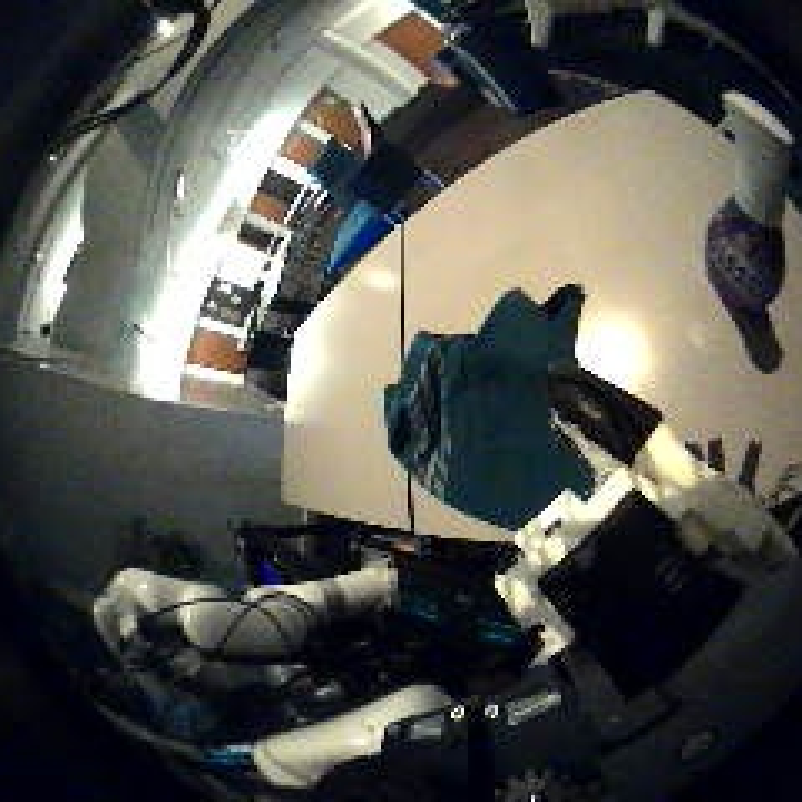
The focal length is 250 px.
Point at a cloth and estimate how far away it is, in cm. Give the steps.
Pixel: (469, 416)
Opposite edges: (482, 327), (493, 524)
Size in pixels = sqrt((493 - 482)^2 + (524 - 327)^2) = 197 px
Physical size: about 27.8 cm
Distance = focal length * physical size / size in pixels = 250 * 27.8 / 197 = 35.3 cm
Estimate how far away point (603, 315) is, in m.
0.299
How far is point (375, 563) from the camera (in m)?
0.541
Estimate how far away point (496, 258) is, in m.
0.447
